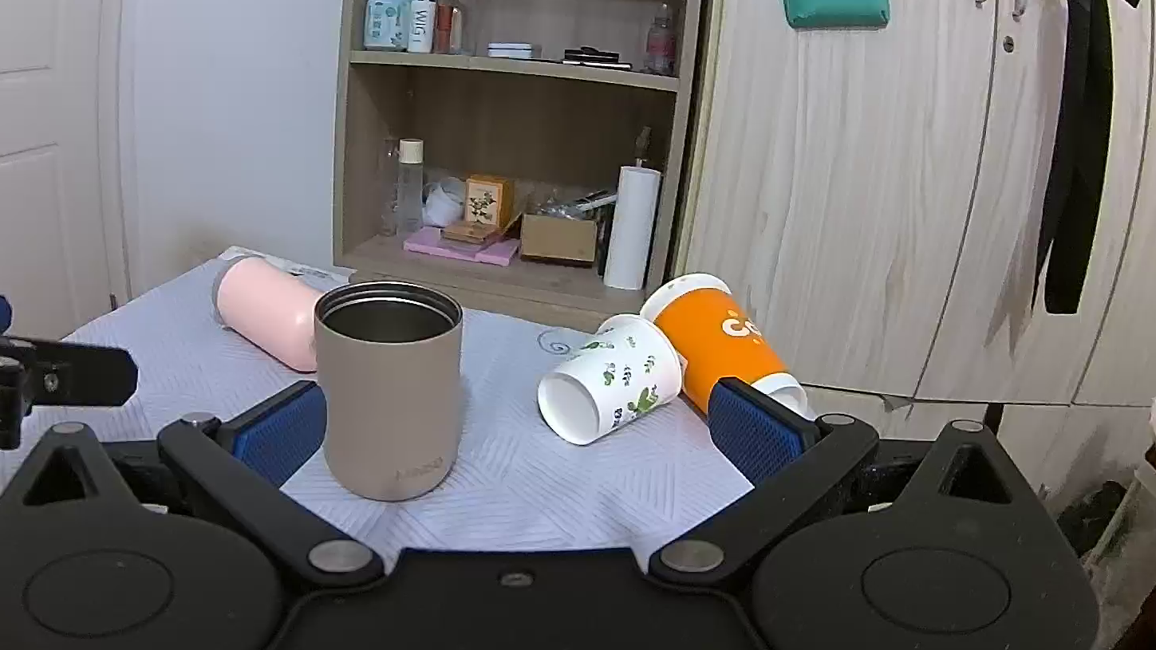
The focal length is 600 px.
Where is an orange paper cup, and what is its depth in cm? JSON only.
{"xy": [696, 311], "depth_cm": 42.8}
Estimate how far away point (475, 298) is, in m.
0.834
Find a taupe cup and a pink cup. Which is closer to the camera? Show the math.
Taupe cup: at (382, 427), depth: about 27.8 cm
Pink cup: at (258, 301), depth: about 41.5 cm
Depths: 27.8 < 41.5
Closer to the camera: taupe cup
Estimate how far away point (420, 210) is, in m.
1.027
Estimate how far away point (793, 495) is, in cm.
6.6
